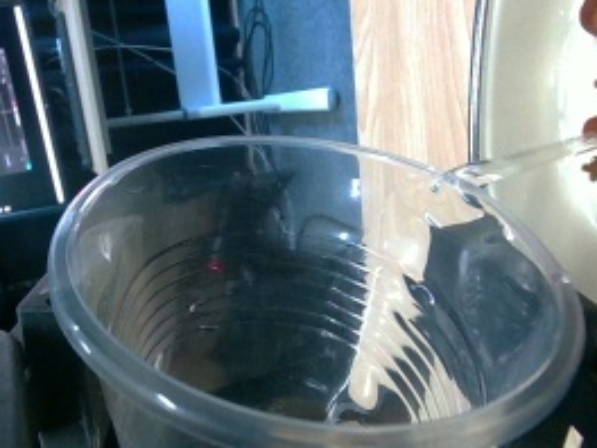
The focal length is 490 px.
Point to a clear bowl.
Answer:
(530, 179)

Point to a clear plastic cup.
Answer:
(315, 306)

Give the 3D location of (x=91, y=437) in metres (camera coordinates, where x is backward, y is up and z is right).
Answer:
(-0.075, -0.035, -0.033)

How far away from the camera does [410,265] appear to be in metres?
0.125

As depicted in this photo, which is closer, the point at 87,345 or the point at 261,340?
the point at 87,345

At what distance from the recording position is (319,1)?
1.559m

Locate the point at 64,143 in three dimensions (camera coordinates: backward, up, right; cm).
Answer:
(-152.6, 26.3, -76.2)

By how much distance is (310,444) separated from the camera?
5.4 cm

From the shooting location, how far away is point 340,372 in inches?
5.84

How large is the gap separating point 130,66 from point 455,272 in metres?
1.925

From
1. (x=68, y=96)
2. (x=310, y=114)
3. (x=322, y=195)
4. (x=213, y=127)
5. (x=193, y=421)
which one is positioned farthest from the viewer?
(x=213, y=127)

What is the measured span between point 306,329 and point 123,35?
1.914 metres

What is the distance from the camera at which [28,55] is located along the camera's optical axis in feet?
4.787

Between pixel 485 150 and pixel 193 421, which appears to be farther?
pixel 485 150

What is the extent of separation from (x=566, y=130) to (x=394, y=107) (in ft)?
0.793

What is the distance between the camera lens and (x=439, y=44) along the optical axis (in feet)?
1.144

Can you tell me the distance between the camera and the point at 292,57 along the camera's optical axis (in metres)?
1.773

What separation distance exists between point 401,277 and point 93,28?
192.8 centimetres

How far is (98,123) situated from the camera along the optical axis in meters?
1.283
